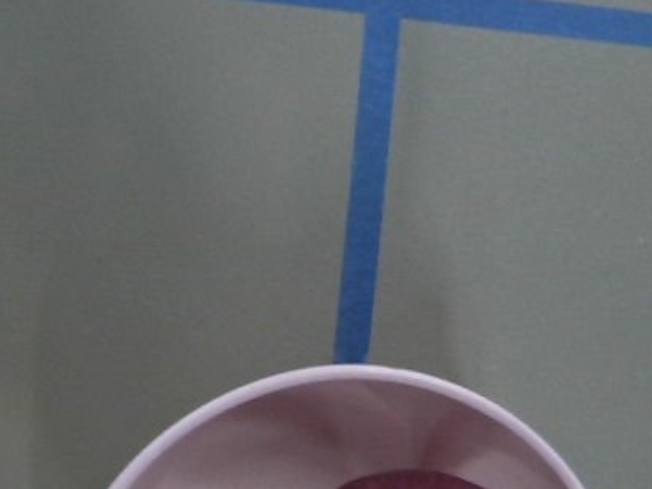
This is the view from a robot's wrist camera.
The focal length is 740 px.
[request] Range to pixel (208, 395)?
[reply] 20.7 centimetres
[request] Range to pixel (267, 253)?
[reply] 20.7 centimetres
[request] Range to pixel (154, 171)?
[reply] 20.6 centimetres
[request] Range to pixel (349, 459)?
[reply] 19.1 centimetres
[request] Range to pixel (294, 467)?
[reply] 19.2 centimetres
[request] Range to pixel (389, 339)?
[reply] 20.9 centimetres
